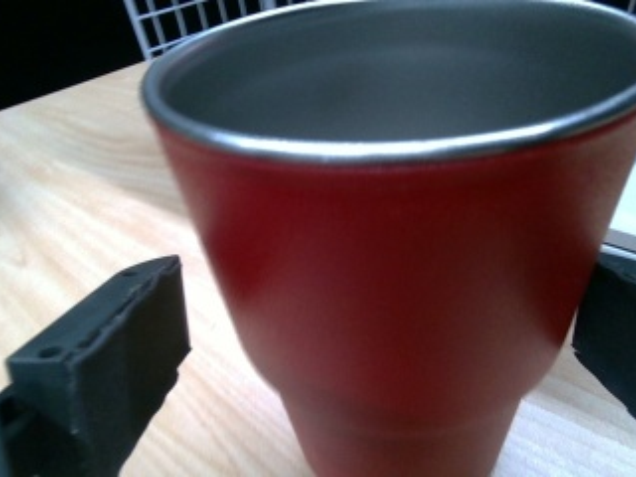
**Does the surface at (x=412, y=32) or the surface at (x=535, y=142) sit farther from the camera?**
surface at (x=412, y=32)

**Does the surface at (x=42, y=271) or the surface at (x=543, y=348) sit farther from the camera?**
surface at (x=42, y=271)

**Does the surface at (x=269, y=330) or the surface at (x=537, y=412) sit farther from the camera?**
surface at (x=537, y=412)

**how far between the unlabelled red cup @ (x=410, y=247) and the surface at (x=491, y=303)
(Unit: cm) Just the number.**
1.8

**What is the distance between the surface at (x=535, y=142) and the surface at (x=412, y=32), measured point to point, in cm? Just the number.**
7.3

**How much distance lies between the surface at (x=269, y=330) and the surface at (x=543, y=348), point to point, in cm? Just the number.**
4.6

